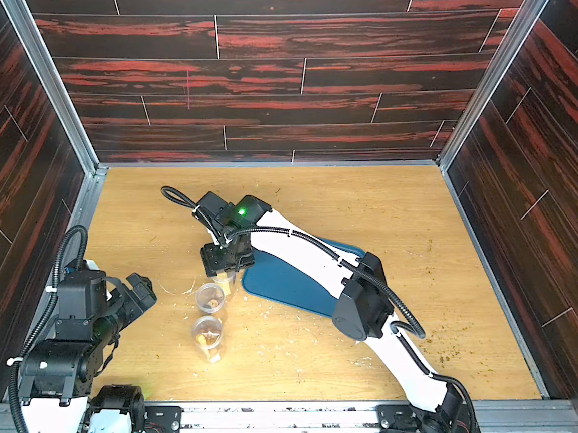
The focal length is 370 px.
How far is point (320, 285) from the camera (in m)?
0.606
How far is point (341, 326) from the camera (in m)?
0.601
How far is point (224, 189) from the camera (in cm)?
117.0
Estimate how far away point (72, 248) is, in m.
1.049
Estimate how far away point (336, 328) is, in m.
0.621
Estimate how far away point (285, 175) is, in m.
1.211
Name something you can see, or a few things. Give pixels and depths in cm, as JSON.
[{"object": "near clear jar", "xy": [208, 332], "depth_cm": 79.1}]
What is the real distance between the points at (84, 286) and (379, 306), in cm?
45.5
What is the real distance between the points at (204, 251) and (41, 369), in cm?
37.9
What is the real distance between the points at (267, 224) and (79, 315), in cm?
32.0
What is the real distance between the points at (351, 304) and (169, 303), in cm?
53.2
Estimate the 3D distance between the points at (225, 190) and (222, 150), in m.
0.142
